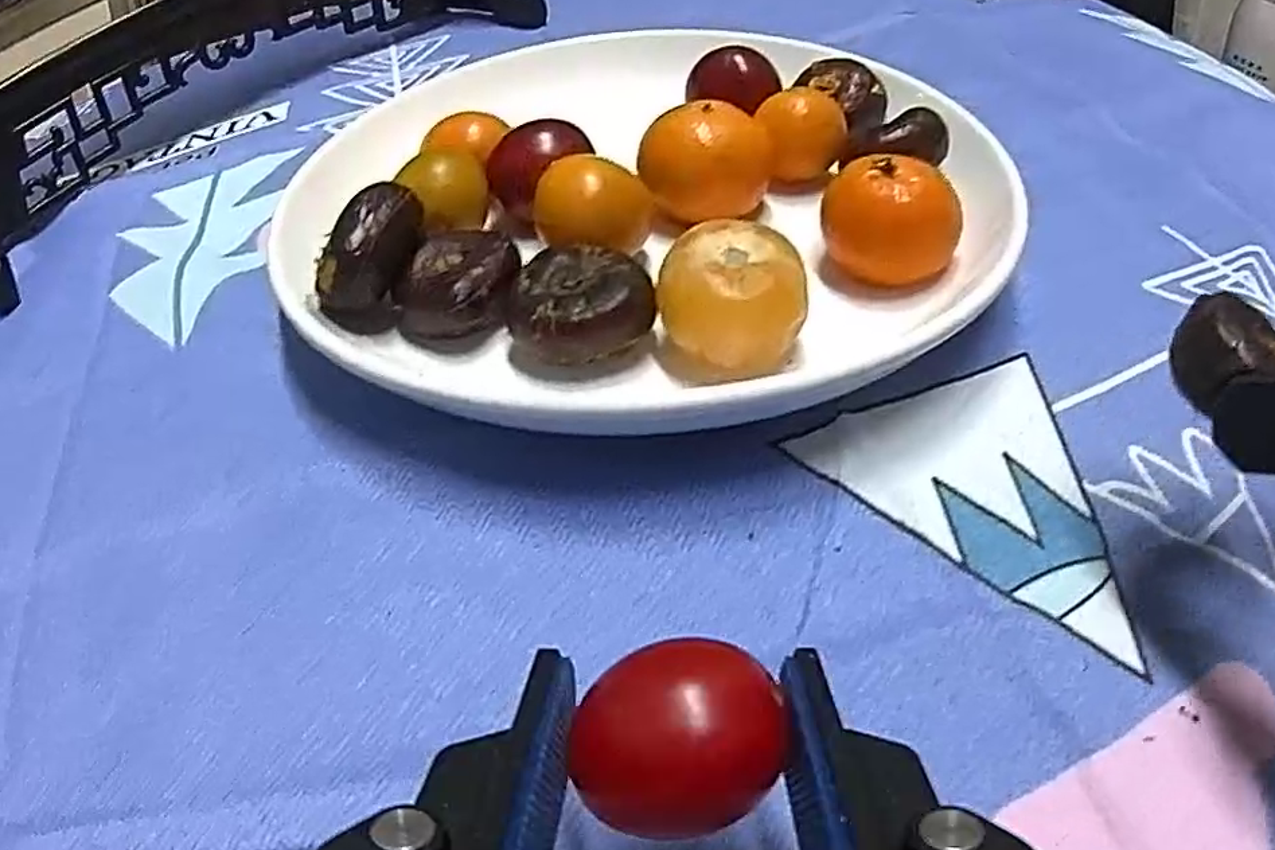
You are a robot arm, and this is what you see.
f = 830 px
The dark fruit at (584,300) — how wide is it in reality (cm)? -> 4.0 cm
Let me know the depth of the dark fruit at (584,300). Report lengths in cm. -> 21.7 cm
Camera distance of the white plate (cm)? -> 35.0 cm
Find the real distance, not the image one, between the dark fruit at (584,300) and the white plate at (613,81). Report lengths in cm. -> 18.8 cm
